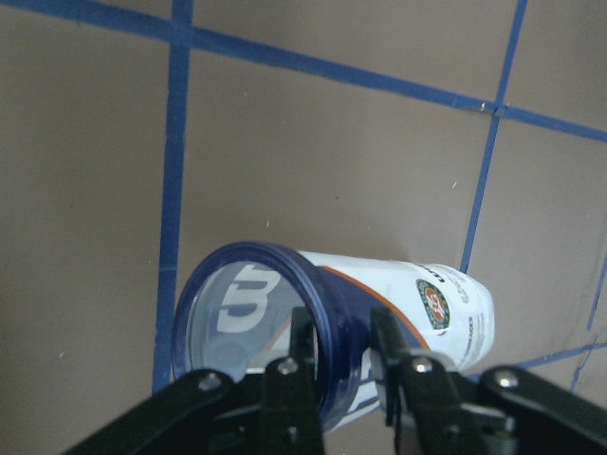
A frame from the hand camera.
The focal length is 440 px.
Prompt: Pixel (119, 195) nearer to the lens than pixel (441, 319)? Reply YES or NO.
Response: YES

Prompt: What's the depth to pixel (268, 177)? Tell me briefly.
Response: It's about 10.2 inches away.

Prompt: i need the depth for pixel (340, 142)
Tell me briefly.
Response: 10.9 inches from the camera.

Prompt: How far is pixel (340, 142) located from pixel (268, 177)? Tell me briefly.
Response: 2.1 inches or so.

Prompt: Need depth of pixel (423, 141) from the camera. Tell me briefly.
Response: It's roughly 12.3 inches from the lens.

Prompt: Let me know the depth of pixel (268, 15). Tell me briefly.
Response: It's 9.2 inches away.

Prompt: Kindly provide the distance between pixel (423, 141) and pixel (268, 15). Tell me briefly.
Response: Around 5.4 inches, point to point.

Prompt: Report the depth value at pixel (334, 156). Tell me briefly.
Response: I'd say 10.9 inches.

